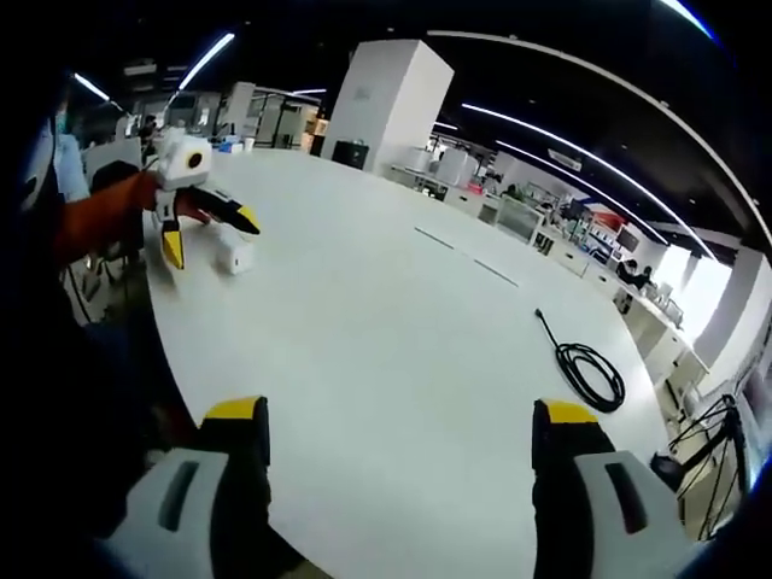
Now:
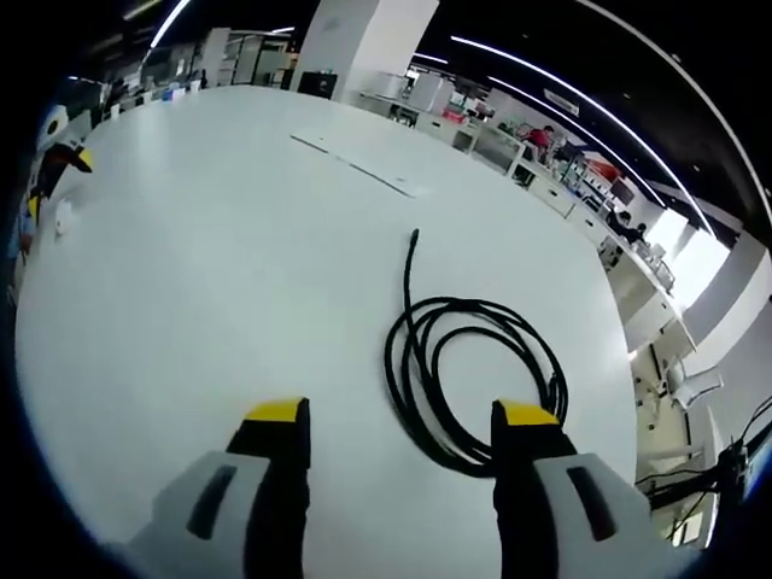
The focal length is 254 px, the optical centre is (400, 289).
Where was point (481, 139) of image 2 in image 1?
[503, 210]
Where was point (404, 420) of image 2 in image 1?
[575, 393]
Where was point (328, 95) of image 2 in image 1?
[360, 166]
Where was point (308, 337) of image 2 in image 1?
[533, 365]
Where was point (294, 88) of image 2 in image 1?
[328, 156]
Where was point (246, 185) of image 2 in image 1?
[431, 274]
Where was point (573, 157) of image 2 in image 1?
[580, 214]
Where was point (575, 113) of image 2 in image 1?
[578, 169]
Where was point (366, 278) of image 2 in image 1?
[533, 337]
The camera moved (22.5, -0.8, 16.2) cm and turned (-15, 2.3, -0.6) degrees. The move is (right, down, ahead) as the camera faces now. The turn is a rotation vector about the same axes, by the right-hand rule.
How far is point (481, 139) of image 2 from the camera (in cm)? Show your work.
In image 1: (503, 210)
Lens distortion: too large to triangulate
Depth by eye ≈ 177.9 cm
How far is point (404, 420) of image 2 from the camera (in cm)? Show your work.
In image 1: (575, 393)
Lens distortion: too large to triangulate
Depth by eye ≈ 13.8 cm
